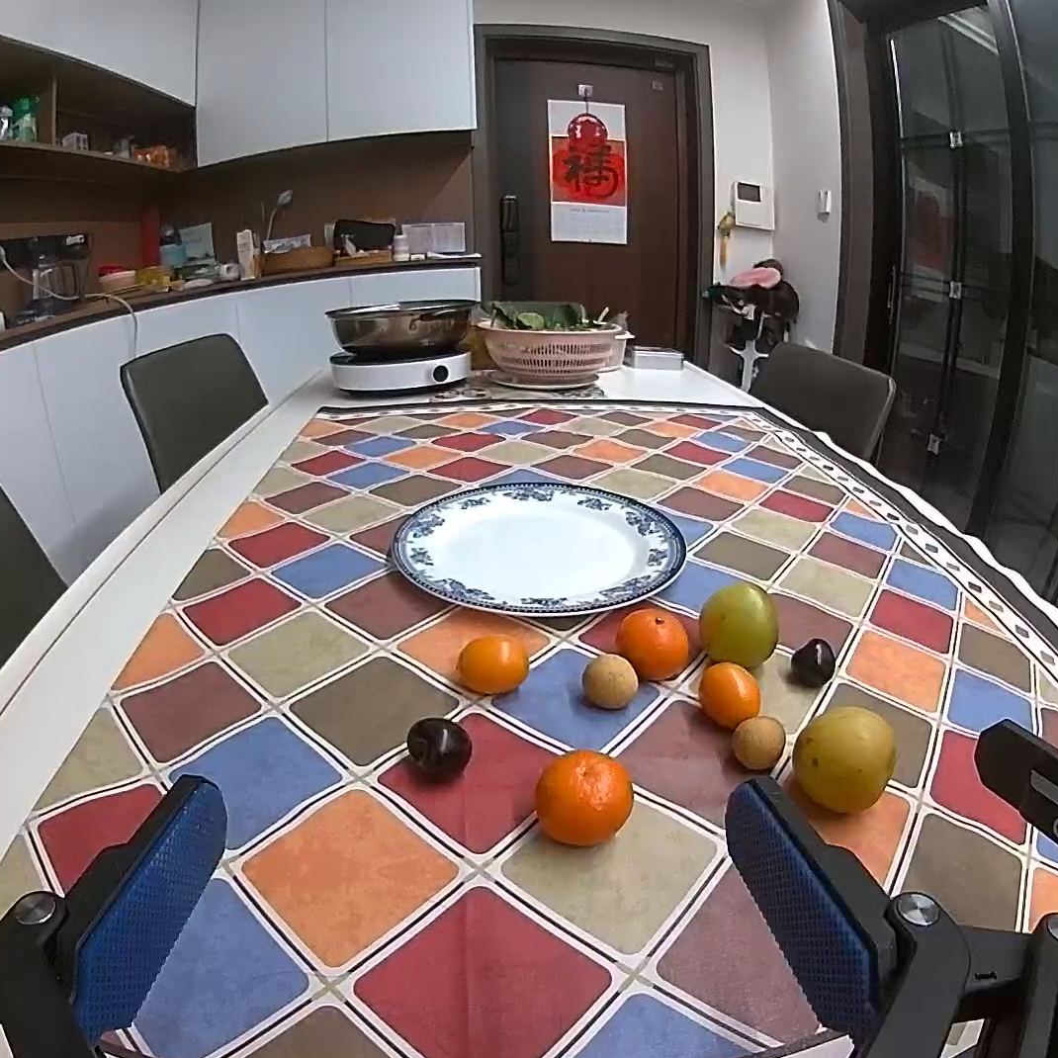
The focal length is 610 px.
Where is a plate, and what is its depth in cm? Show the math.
Position in the image: (518, 546)
Opposite edges: (391, 548), (685, 548)
Apparent size = 685 − 391 = 294 px
Physical size ≈ 21.9 cm
Depth = focal length × physical size ÷ apparent size = 610 × 21.9 ÷ 294 = 45.4 cm
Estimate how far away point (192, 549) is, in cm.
49.5
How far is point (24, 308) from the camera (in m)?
1.16
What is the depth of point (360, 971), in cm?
19.0
